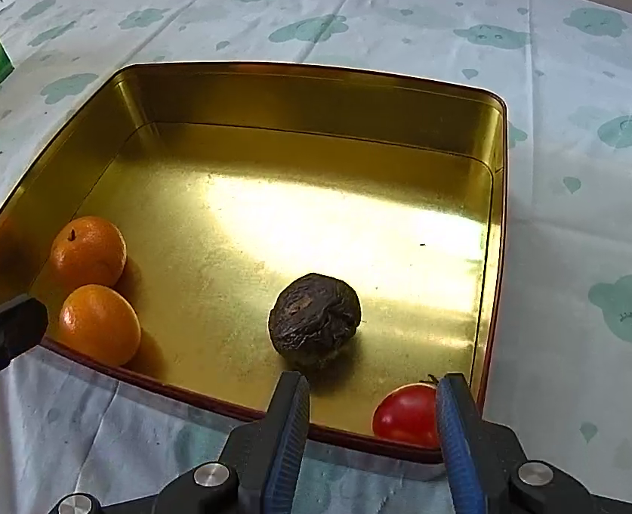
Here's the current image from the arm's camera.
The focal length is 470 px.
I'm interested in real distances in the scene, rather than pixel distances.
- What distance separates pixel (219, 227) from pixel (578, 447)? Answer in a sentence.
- Going straight from pixel (219, 227) to pixel (578, 447) covers 20.1 centimeters.
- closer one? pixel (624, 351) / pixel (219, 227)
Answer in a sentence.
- Pixel (624, 351) and pixel (219, 227) differ in depth, and the closer of them is pixel (624, 351).
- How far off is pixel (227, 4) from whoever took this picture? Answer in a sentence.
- Relative to the camera, pixel (227, 4) sits at a depth of 41.7 centimeters.
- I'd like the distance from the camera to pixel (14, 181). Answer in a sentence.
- Looking through the camera, pixel (14, 181) is about 29.5 centimeters away.
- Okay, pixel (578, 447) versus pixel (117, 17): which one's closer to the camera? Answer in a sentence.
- Of pixel (578, 447) and pixel (117, 17), the lower depth value goes to pixel (578, 447).
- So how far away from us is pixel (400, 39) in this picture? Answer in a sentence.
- The camera is separated from pixel (400, 39) by 34.1 centimeters.
